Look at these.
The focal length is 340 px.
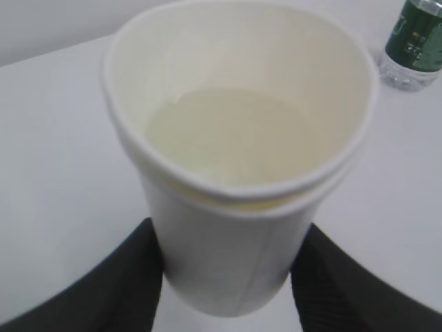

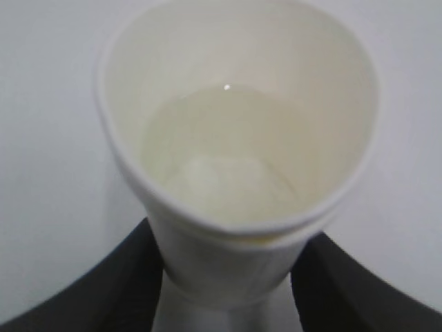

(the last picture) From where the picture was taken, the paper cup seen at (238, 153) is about 15.6cm away.
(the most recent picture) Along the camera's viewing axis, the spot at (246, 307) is 12.1cm out.
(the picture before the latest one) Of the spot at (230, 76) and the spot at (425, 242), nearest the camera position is the spot at (230, 76).
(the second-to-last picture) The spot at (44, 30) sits 35.5cm from the camera.
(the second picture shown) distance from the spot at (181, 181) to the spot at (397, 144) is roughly 11.5cm
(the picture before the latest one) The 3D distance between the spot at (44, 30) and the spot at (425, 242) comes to 39.2cm.
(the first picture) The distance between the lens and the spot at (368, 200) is 25.3cm.
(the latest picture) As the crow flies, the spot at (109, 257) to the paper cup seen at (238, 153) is 8.0cm.
